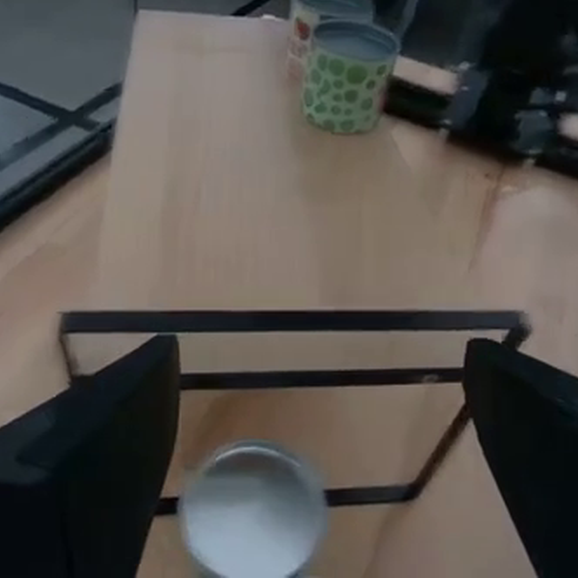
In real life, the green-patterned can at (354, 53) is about 7.8cm long.
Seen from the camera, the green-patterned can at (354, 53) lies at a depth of 37.9cm.
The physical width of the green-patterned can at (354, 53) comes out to 5.6cm.
